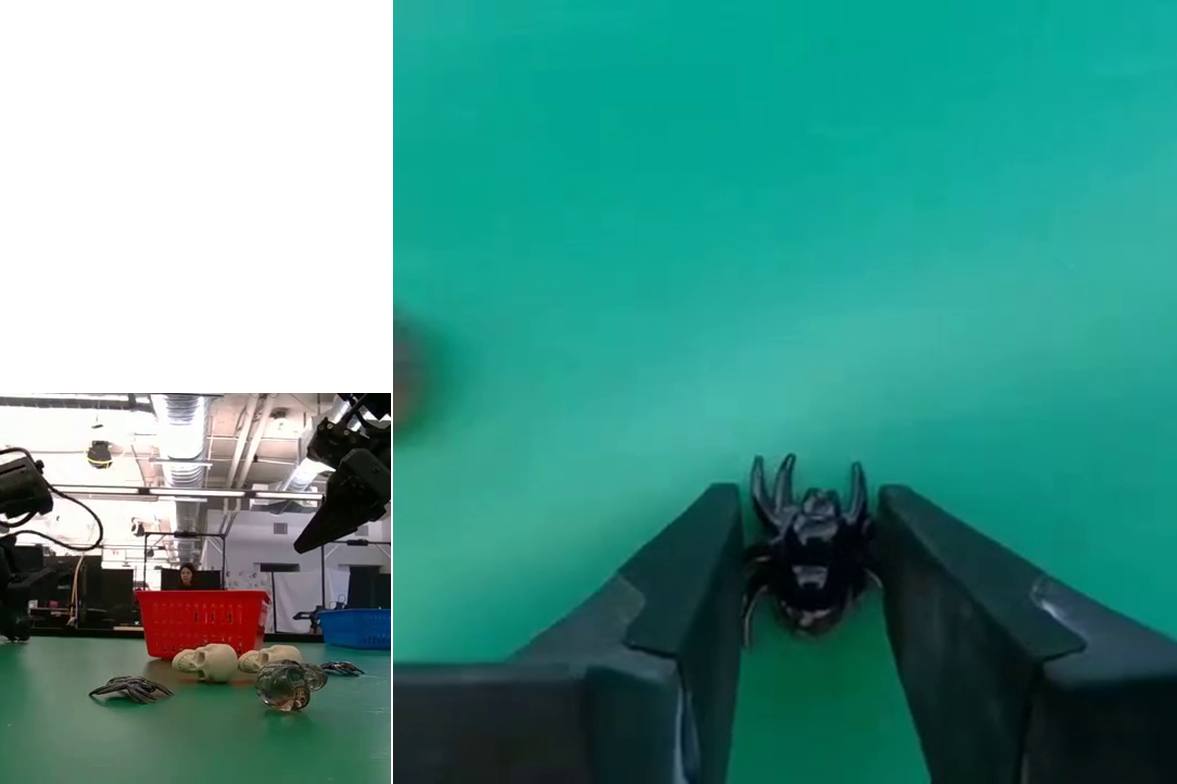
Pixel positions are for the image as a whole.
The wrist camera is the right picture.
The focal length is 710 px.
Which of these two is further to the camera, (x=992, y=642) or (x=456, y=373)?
(x=456, y=373)

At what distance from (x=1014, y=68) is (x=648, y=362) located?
0.08 m

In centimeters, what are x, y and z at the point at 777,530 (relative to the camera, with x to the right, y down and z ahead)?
(-0.1, 2.0, 10.2)

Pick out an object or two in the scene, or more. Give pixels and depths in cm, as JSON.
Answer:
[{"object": "small black spider", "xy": [810, 556], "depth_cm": 10.1}]

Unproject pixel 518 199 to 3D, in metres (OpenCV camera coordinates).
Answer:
(-0.042, -0.030, 0.108)

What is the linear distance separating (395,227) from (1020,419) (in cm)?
10.0

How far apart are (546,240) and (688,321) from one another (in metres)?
0.03

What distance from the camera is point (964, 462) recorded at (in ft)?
0.35

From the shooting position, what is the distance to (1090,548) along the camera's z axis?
10.5cm

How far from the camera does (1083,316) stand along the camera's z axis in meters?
0.11

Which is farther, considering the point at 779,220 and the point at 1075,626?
the point at 779,220

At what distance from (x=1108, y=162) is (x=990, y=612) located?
0.08 meters

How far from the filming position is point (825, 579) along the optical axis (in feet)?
0.33

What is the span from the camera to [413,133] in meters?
0.11

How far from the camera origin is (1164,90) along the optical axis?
4.79 inches

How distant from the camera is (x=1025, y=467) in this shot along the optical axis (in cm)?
10.7

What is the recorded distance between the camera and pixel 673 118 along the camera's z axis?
0.11m
